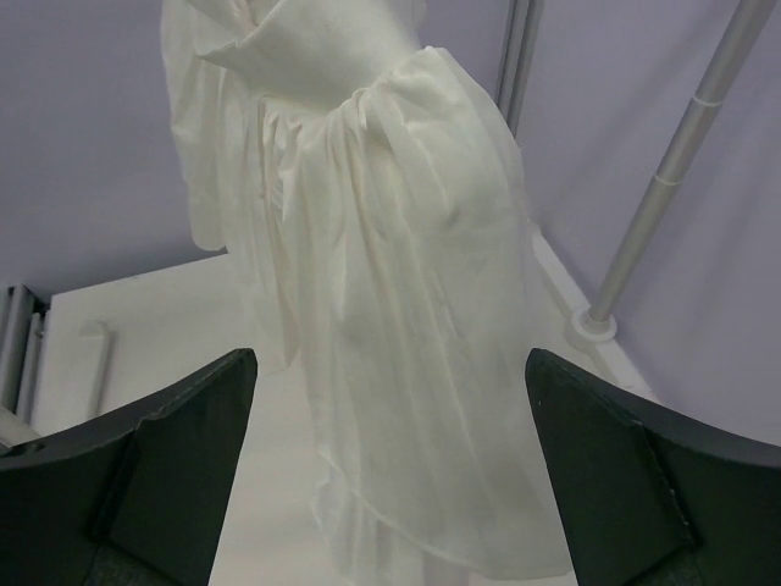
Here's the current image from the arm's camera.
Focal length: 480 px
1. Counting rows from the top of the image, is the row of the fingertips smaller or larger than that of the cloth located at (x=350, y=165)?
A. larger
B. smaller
A
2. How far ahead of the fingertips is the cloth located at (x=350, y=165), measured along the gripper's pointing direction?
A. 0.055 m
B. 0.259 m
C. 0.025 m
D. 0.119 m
A
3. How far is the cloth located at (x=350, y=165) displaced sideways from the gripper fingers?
0.013 m to the left
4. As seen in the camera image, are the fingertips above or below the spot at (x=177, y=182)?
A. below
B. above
A
